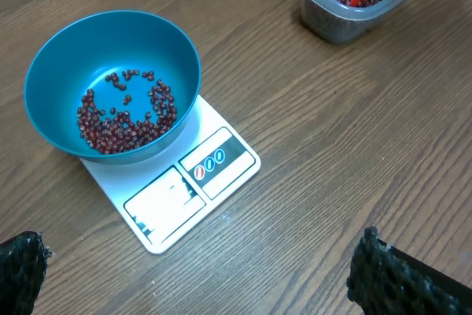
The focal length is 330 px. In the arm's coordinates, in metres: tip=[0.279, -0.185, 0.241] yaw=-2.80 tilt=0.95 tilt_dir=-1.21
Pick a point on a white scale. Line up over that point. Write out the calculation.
White scale: pixel (180, 195)
Going straight down, the gripper lands at: (206, 291)
Error right in the picture ≈ -0.027 m
Error up in the picture ≈ 0.089 m
Picture right, in the arm's axes = (cos(yaw), sin(yaw)) = (cos(-2.80), sin(-2.80)) = (-0.942, -0.335)
Picture up, in the arm's axes = (-sin(yaw), cos(yaw)) = (0.335, -0.942)
Move = error right × picture right + error up × picture up = -0.027 × (-0.942, -0.335) + 0.089 × (0.335, -0.942) = (0.055, -0.075) m
Target = tip + move = (0.279, -0.185) + (0.055, -0.075) = (0.334, -0.260) m
Length of the move = √(0.055² + (-0.075)²) = 0.093 m
Lined up before moving (within 0.02 m)? 0.093 ≥ 0.02, so no
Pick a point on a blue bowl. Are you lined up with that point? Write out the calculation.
Blue bowl: pixel (54, 73)
Going straight down, the gripper lands at: (206, 291)
Error right in the picture ≈ -0.158 m
Error up in the picture ≈ 0.197 m
Picture right, in the arm's axes = (cos(yaw), sin(yaw)) = (cos(-2.80), sin(-2.80)) = (-0.942, -0.335)
Picture up, in the arm's axes = (-sin(yaw), cos(yaw)) = (0.335, -0.942)
Move = error right × picture right + error up × picture up = -0.158 × (-0.942, -0.335) + 0.197 × (0.335, -0.942) = (0.215, -0.133) m
Target = tip + move = (0.279, -0.185) + (0.215, -0.133) = (0.494, -0.318) m
Length of the move = √(0.215² + (-0.133)²) = 0.253 m
Lined up (within 0.02 m)? 0.253 ≥ 0.02, so no
